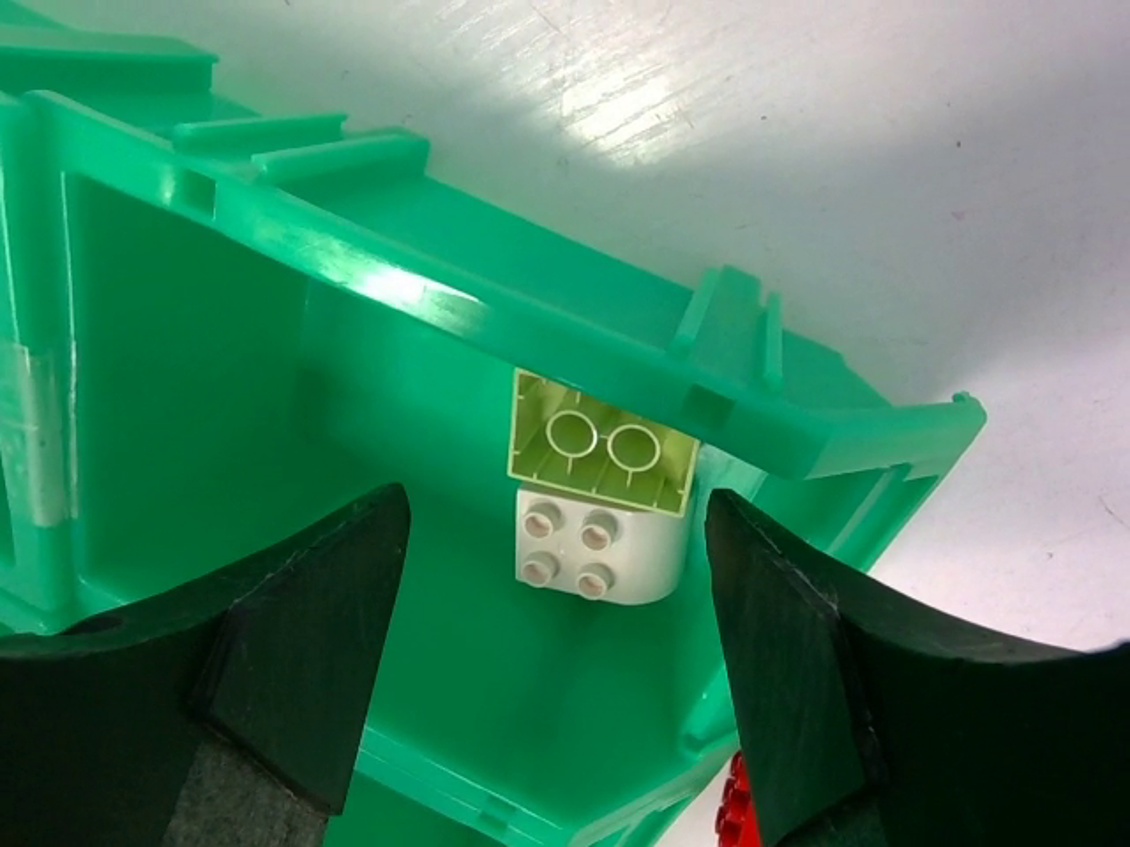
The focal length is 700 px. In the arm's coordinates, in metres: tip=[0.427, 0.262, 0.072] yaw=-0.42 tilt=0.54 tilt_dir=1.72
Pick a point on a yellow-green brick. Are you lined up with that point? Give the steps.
Yellow-green brick: pixel (599, 443)
Spot straight below the gripper: (594, 448)
Error right in the image ≈ 0.001 m
Error up in the image ≈ 0.000 m
Image right, in the arm's axes = (cos(yaw), sin(yaw)) = (cos(-0.42), sin(-0.42)) = (0.913, -0.408)
Image up, in the arm's axes = (-sin(yaw), cos(yaw)) = (0.408, 0.913)
Move = error right × image right + error up × image up = 0.001 × (0.913, -0.408) + 0.000 × (0.408, 0.913) = (0.001, 0.000) m
New position = tip + move = (0.427, 0.262) + (0.001, 0.000) = (0.428, 0.262) m
Distance to move = √(0.001² + 0.000²) = 0.001 m
Lined up (within 0.02 m)? 0.001 < 0.02, so yes
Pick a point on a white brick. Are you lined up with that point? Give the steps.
White brick: pixel (592, 549)
Spot straight below the gripper: (594, 448)
Error right in the image ≈ 0.000 m
Error up in the image ≈ -0.031 m
Image right, in the arm's axes = (cos(yaw), sin(yaw)) = (cos(-0.42), sin(-0.42)) = (0.913, -0.408)
Image up, in the arm's axes = (-sin(yaw), cos(yaw)) = (0.408, 0.913)
Move = error right × image right + error up × image up = 0.000 × (0.913, -0.408) + (-0.031) × (0.408, 0.913) = (-0.013, -0.028) m
New position = tip + move = (0.427, 0.262) + (-0.013, -0.028) = (0.414, 0.234) m
Distance to move = √((-0.013)² + (-0.028)²) = 0.031 m
Lined up (within 0.02 m)? 0.031 ≥ 0.02, so no
